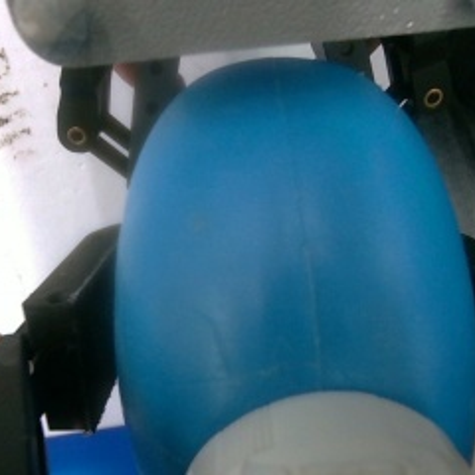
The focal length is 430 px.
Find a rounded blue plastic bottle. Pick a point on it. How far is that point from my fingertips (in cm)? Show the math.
Where the fingertips would meet: at (270, 266), depth ≈ 11.4 cm
Rounded blue plastic bottle: at (295, 291), depth ≈ 6.0 cm
Forward = object depth − fingertip depth = 6.0 − 11.4 = -5.4 cm
Right of the fingertips ≈ -0.1 cm
Down from the fingertips ≈ 0.0 cm
Total distance = √(forward² + right² + down²) = √((-5.4)² + (-0.1)² + 0.0²) = 5.4 cm
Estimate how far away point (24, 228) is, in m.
0.269
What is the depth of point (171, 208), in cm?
6.6
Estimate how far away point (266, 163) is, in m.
0.065
